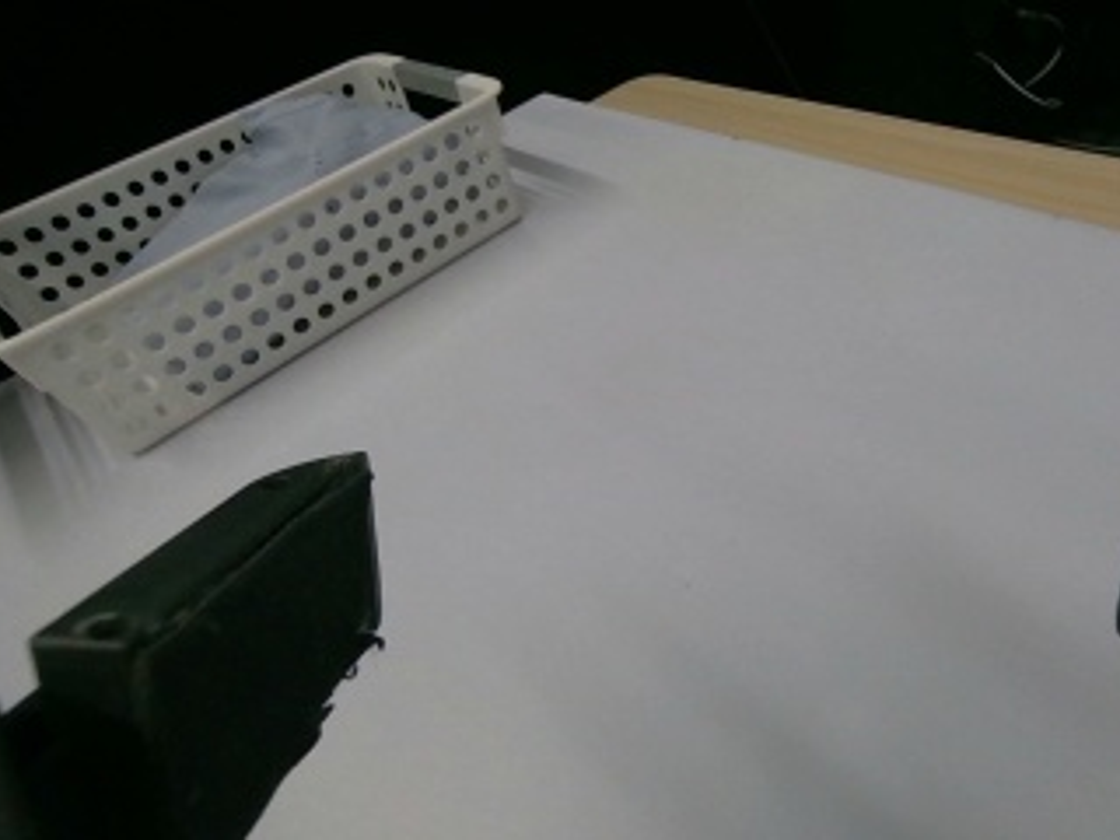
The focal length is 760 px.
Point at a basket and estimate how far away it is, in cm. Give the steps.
Pixel: (264, 278)
Edge pixels: (4, 361), (498, 144)
Apparent span = √((498 − 4)² + (361 − 144)²) = 540 px
True span ≈ 23.8 cm
Distance from the camera = focal length × true span / apparent span = 760 × 23.8 / 540 = 33.5 cm
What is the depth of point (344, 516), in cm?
7.3
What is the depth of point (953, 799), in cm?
18.5
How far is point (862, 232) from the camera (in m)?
0.37
